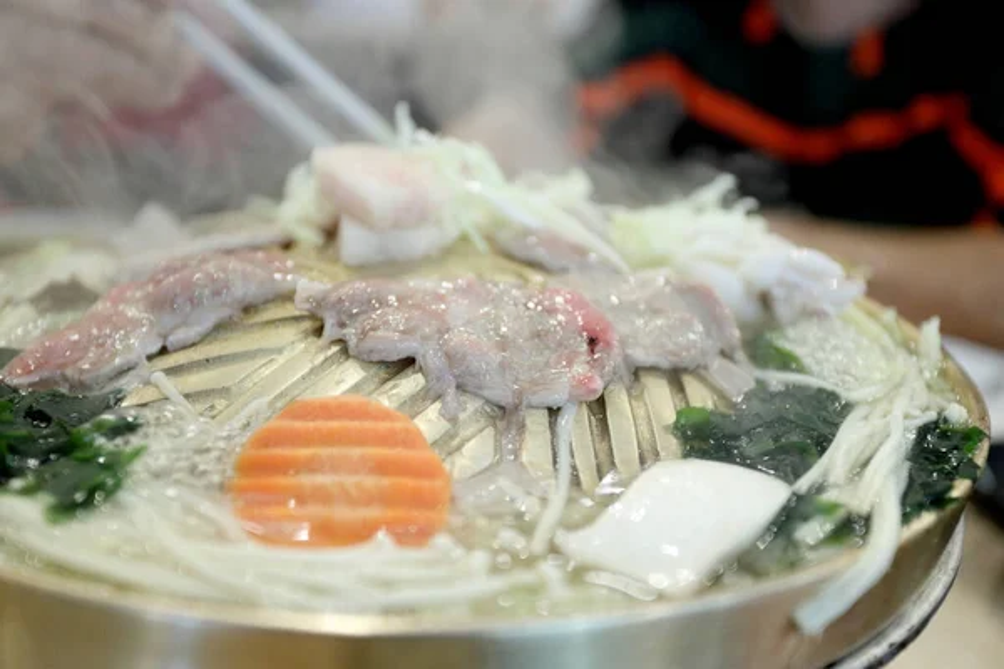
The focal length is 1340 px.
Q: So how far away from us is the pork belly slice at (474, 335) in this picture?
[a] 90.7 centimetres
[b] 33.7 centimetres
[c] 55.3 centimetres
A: b
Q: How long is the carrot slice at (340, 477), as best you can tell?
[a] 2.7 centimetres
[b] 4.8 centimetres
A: b
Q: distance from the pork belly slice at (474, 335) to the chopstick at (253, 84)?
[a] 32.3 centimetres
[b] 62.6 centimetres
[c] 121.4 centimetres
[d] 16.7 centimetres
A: d
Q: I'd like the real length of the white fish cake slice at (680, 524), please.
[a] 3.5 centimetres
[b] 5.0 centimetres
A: b
